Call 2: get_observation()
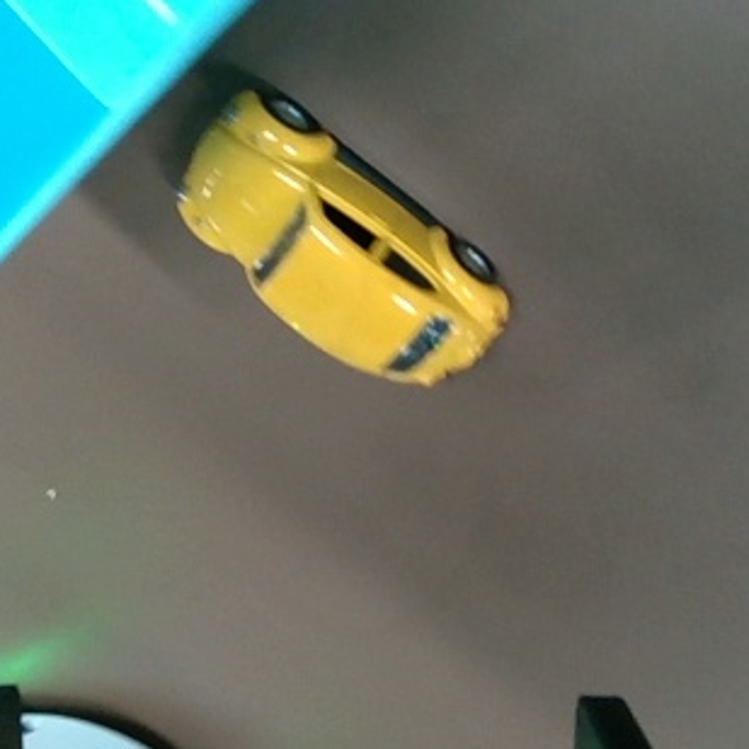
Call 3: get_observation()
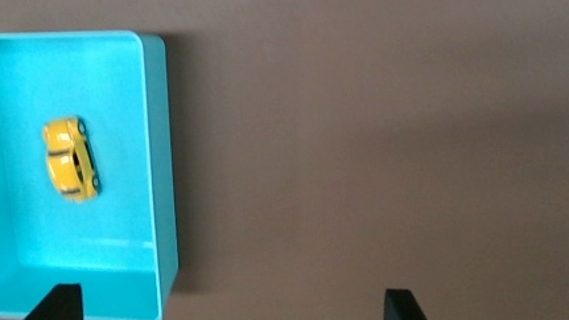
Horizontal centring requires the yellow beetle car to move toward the right.
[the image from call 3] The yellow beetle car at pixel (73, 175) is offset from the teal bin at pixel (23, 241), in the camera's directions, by 0.093m right, 0.094m up and 0.068m back.
